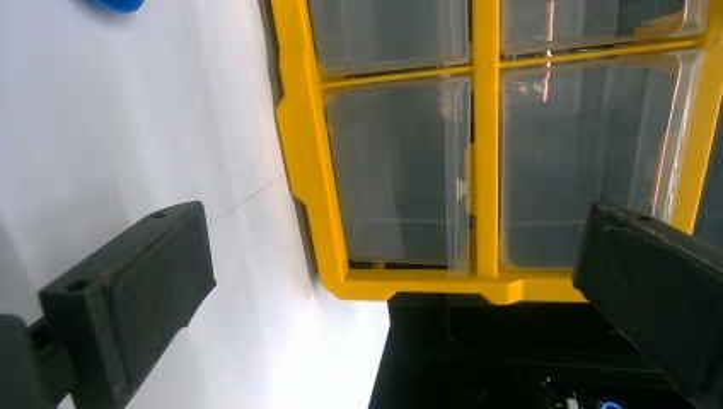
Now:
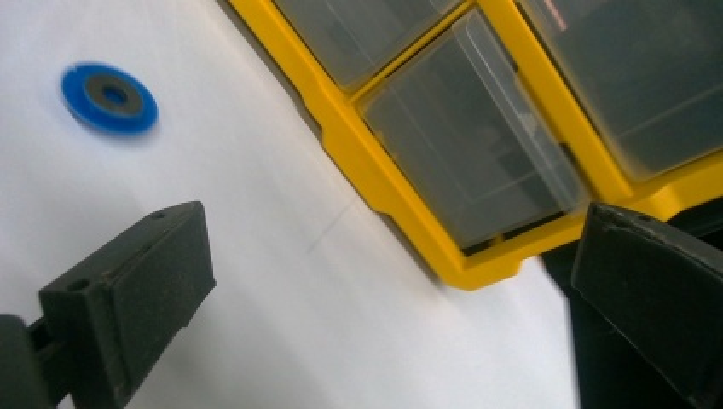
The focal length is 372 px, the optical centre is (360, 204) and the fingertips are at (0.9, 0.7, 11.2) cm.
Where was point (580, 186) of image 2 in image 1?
[467, 252]
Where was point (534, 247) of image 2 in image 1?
[406, 285]
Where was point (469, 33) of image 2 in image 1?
[457, 94]
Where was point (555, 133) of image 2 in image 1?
[471, 206]
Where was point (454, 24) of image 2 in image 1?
[448, 79]
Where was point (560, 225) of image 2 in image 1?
[437, 276]
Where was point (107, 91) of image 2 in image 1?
out of view
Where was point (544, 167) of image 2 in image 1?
[451, 225]
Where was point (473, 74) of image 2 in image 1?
[437, 125]
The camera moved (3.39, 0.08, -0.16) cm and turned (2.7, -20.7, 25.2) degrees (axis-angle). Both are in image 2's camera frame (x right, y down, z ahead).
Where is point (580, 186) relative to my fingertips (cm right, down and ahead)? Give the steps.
Same point in image 1: (467, 252)
Lens distortion: small
Without the rotation = (467, 252) rotated by (-2.7, 20.7, -25.2) degrees = (652, 187)
Shift in x = 652 - 580 = 72 px
Pixels from centre = 652 - 360 = 292 px
Depth = (focal length * move right - pixels from centre * move ahead) / shift = (372 * 3.39 - 292 * (-0.16)) / 72 = (1261.08 - (-46.72)) / 72 = 1307.8 / 72 = 18.2 cm
Right of the camera = (x - centre x) * depth / focal length = (580 - 360) * 18.2 / 372 = 10.8 cm
Down from the camera = (y - centre y) * depth / focal length = (186 - 204) * 18.2 / 372 = -0.9 cm
Offset = (right, down, depth) - fingertips = (10.8, -0.9, 18.2) - (0.9, 0.7, 11.2) = (9.9, -1.6, 7.0) cm
Is that point where the fingertips would close? no
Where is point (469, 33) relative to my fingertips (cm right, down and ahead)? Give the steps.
Same point in image 1: (457, 94)
Lens distortion: small
Without the rotation = (457, 94) rotated by (-2.7, 20.7, -25.2) degrees = (550, 31)
Shift in x = 550 - 469 = 81 px
Pixels from centre = 550 - 360 = 190 px
Depth = (focal length * move right - pixels from centre * move ahead) / shift = (372 * 3.39 - 190 * (-0.16)) / 81 = (1261.08 - (-30.4)) / 81 = 1291.48 / 81 = 15.9 cm
Right of the camera = (x - centre x) * depth / focal length = (469 - 360) * 15.9 / 372 = 4.7 cm
Down from the camera = (y - centre y) * depth / focal length = (33 - 204) * 15.9 / 372 = -7.3 cm
Offset = (right, down, depth) - fingertips = (4.7, -7.3, 15.9) - (0.9, 0.7, 11.2) = (3.8, -8.0, 4.7) cm
Is that point where the fingertips would close? no
